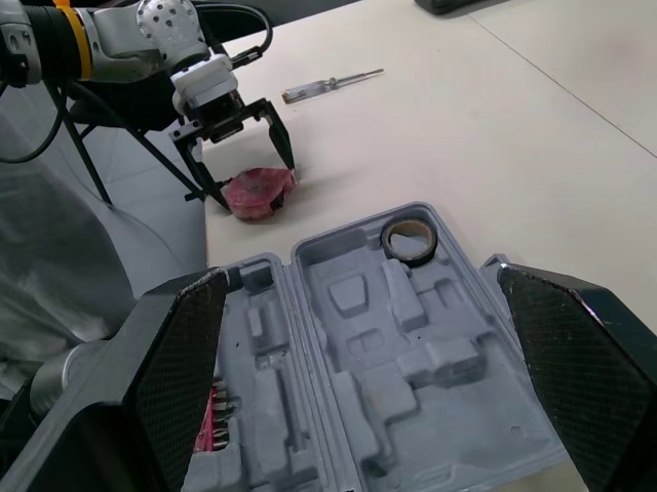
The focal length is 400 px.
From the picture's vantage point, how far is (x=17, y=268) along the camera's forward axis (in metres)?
0.69

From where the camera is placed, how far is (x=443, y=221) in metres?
0.31

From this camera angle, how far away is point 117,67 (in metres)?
0.36

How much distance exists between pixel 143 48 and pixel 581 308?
398 mm

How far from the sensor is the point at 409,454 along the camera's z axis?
0.746 feet

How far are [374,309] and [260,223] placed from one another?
0.494 ft

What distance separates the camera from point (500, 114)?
408 mm

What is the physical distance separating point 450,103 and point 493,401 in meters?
0.32

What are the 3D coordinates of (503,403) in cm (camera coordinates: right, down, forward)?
(10.3, 9.4, 23.4)

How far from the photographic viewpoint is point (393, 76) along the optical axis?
498 millimetres

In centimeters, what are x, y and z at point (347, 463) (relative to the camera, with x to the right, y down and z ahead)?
(1.0, 12.1, 21.8)

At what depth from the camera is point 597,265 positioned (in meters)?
0.28

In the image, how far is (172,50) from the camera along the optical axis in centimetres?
34.8

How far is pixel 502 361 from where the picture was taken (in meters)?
0.25

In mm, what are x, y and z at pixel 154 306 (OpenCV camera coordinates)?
(-31, 11, 71)

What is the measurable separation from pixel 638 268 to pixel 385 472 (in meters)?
0.22

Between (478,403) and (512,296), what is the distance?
17.2 cm

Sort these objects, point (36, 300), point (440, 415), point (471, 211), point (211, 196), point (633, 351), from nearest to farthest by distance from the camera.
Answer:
point (633, 351), point (440, 415), point (471, 211), point (211, 196), point (36, 300)

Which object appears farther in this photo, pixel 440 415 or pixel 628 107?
pixel 628 107

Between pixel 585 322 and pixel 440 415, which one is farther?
pixel 440 415

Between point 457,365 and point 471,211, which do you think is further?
point 471,211

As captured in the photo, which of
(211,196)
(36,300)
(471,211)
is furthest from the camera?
(36,300)

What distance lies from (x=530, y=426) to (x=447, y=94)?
0.35 metres
